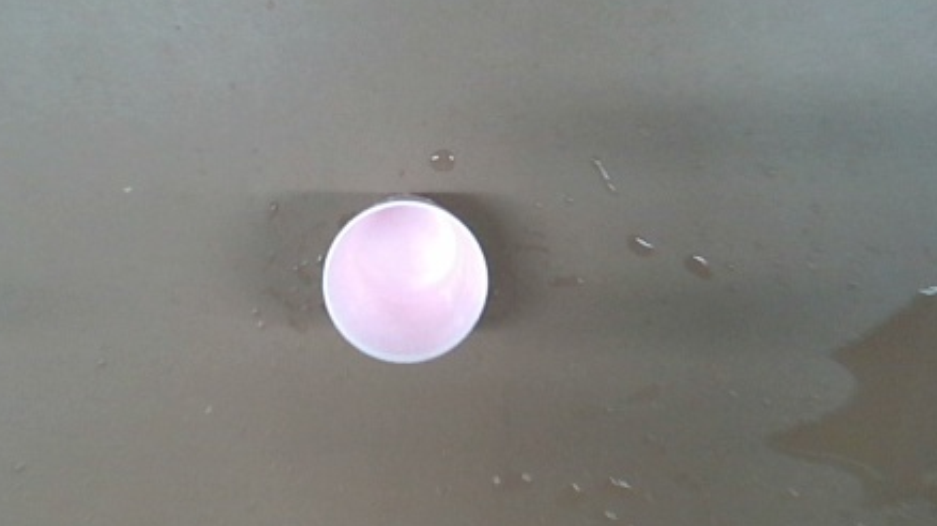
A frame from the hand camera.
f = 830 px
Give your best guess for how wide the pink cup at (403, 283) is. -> Approximately 8.4 centimeters
